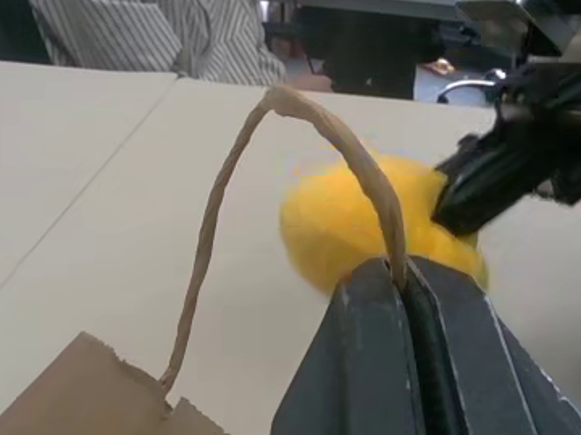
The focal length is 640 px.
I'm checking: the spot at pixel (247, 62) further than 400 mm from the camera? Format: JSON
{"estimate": true}
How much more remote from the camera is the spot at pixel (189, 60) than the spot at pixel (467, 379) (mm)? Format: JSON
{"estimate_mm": 910}
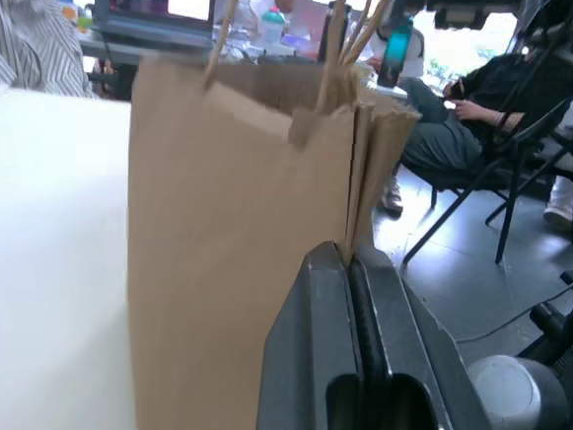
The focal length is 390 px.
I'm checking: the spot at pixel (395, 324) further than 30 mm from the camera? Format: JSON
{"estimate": true}
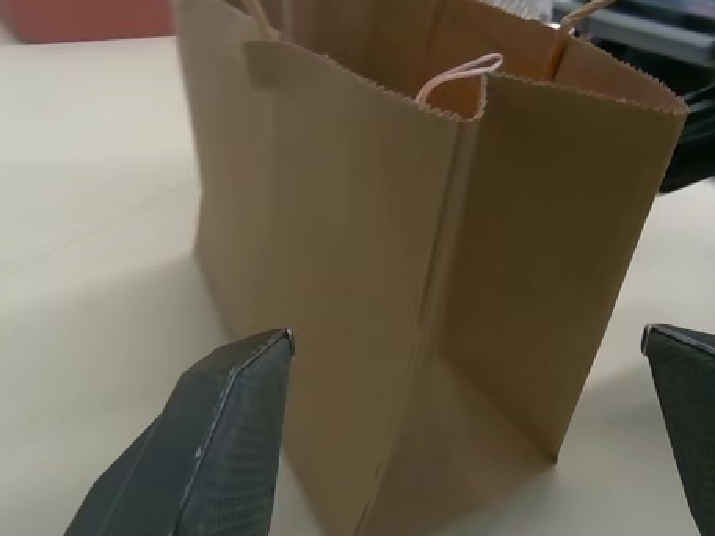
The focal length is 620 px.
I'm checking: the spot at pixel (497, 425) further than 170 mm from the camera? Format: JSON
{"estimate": true}
